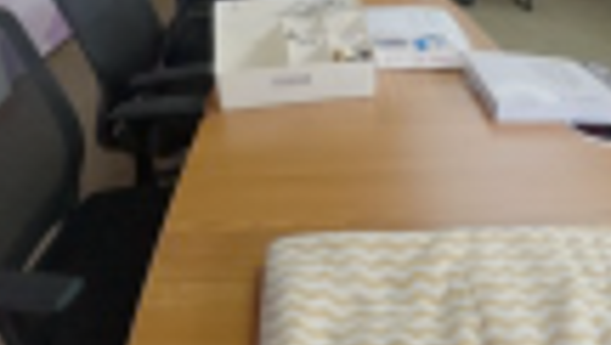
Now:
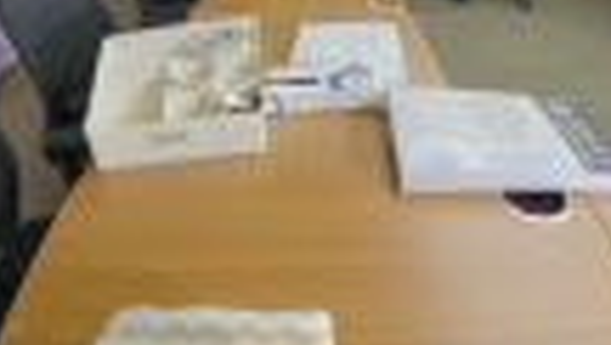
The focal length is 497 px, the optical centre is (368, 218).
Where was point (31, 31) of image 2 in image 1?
[86, 14]
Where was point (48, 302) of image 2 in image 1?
[208, 203]
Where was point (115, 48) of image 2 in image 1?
[226, 9]
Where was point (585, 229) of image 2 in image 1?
out of view
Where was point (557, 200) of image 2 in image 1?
out of view
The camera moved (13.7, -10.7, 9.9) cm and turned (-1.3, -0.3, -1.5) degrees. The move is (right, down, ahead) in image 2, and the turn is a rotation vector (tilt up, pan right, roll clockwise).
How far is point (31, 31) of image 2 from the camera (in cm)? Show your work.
In image 1: (86, 14)
Lens distortion: too large to triangulate
Depth ≈ 100.3 cm
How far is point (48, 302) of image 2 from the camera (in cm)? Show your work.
In image 1: (208, 203)
Lens distortion: too large to triangulate
Depth ≈ 38.0 cm
